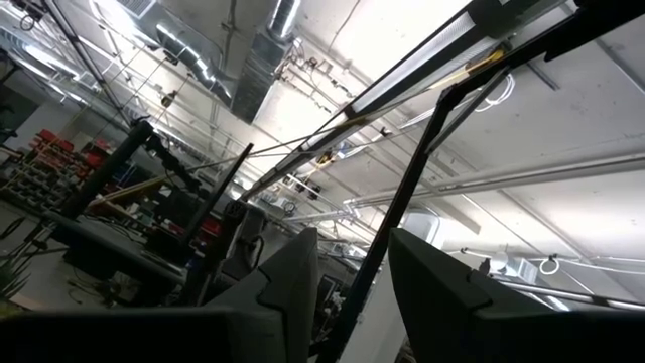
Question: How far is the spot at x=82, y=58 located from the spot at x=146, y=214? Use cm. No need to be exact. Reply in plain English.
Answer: 296 cm

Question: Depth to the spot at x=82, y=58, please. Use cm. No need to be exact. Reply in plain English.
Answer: Around 461 cm.

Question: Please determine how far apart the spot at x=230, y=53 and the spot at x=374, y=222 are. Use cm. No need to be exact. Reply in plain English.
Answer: It's about 327 cm.

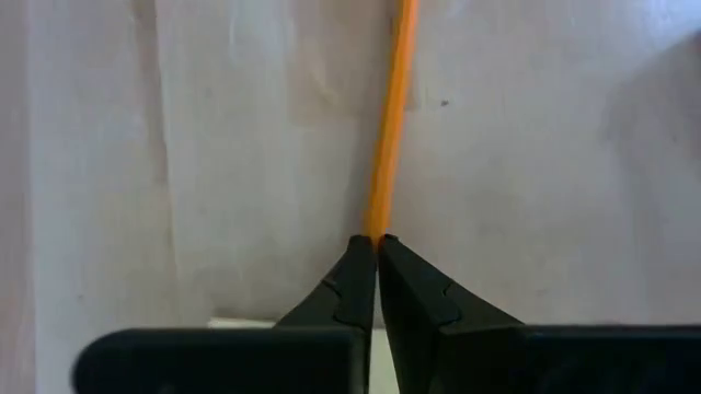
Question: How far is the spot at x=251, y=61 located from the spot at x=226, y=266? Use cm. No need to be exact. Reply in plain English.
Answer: 7 cm

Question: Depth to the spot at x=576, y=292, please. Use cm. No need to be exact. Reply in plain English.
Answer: Around 11 cm.

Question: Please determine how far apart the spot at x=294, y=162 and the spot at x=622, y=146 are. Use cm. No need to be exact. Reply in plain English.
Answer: It's about 11 cm.

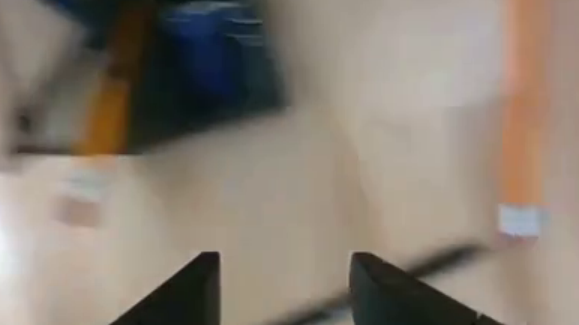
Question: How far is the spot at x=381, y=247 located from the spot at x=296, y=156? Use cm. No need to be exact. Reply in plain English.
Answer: 7 cm

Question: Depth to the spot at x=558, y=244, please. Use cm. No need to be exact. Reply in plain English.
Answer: Around 25 cm.

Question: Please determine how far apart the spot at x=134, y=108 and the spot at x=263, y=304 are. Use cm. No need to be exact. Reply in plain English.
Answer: It's about 14 cm.

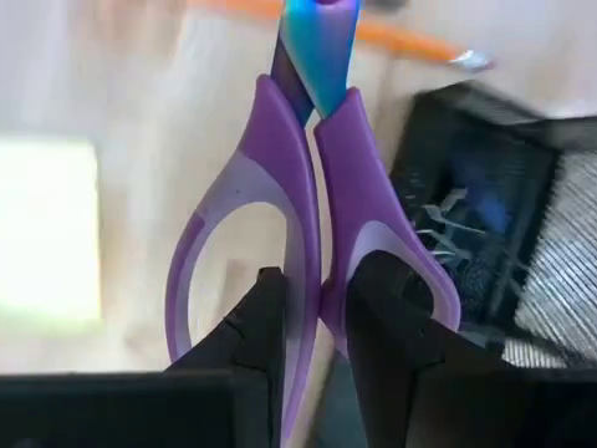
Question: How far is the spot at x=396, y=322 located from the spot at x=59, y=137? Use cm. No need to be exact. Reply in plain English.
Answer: 16 cm

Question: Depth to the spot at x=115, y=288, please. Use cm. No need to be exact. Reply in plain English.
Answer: Around 18 cm.

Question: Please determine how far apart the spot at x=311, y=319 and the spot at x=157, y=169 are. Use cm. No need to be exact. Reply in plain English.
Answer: It's about 11 cm.

